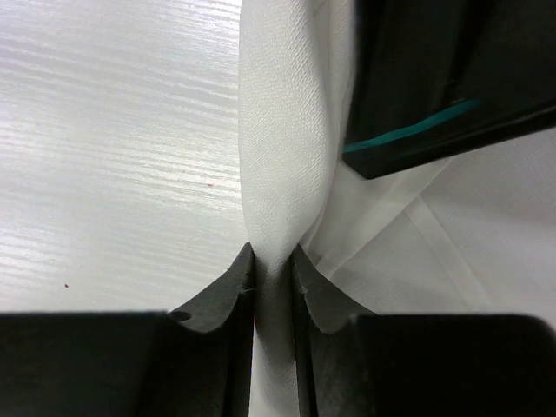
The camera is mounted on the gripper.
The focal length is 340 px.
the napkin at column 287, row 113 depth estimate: 0.134 metres
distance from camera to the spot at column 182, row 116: 0.147 metres
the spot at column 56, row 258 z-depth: 0.172 metres
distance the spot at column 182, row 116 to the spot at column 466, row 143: 0.114 metres
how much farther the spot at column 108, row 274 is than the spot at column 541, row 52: 0.115 metres
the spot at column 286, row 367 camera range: 0.148 metres
